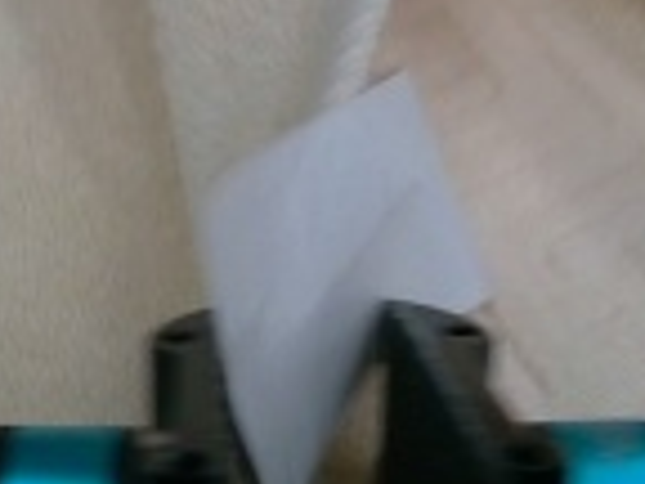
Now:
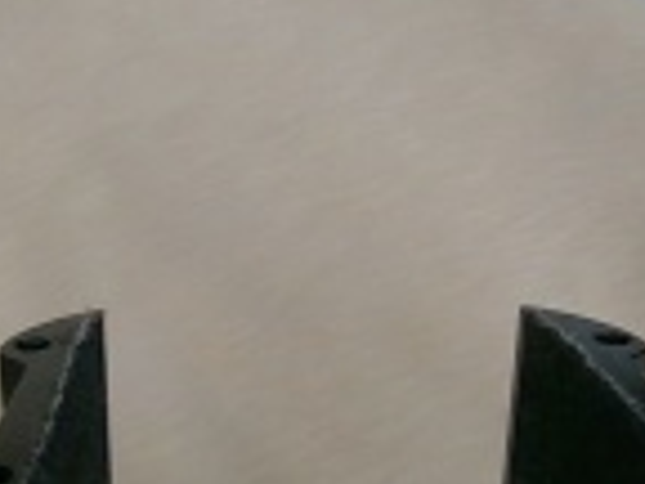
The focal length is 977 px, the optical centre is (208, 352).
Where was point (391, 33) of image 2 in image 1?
out of view
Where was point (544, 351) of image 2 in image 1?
on the gripper
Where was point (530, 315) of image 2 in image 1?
on the gripper
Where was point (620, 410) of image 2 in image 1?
on the gripper
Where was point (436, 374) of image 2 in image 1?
out of view
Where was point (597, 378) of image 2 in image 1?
on the gripper
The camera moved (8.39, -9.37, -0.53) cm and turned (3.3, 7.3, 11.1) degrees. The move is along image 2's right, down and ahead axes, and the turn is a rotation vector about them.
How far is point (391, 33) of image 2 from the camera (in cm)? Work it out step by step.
In image 1: out of view, so can't triangulate
Depth by eye ~ 22.5 cm
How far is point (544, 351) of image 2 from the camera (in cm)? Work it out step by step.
In image 1: it moves with the camera, so can't triangulate
Depth by eye ~ 10.0 cm
